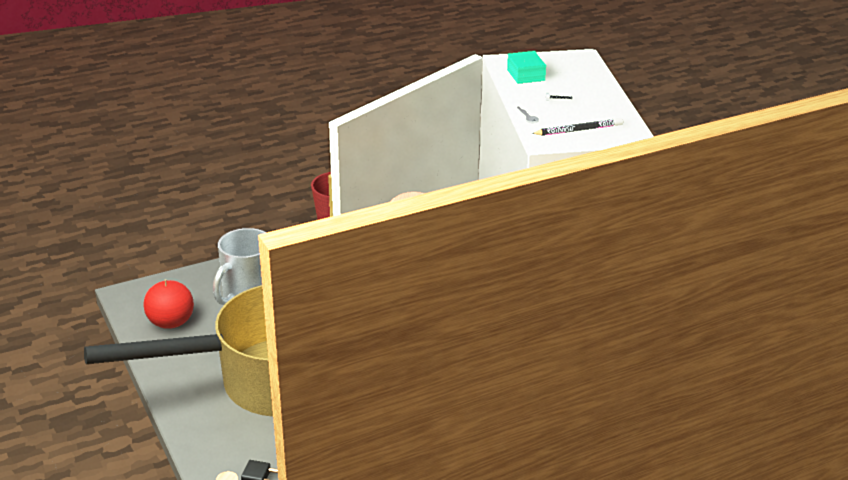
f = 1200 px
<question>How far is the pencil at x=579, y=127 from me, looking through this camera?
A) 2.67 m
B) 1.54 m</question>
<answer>B</answer>
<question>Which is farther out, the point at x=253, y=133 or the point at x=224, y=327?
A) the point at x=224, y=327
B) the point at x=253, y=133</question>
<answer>B</answer>
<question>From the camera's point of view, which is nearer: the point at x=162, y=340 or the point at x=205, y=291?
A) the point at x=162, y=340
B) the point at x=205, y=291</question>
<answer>A</answer>
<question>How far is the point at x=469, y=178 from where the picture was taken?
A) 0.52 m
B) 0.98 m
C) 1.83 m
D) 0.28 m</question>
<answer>C</answer>
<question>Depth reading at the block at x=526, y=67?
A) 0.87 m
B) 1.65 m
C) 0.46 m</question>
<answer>B</answer>
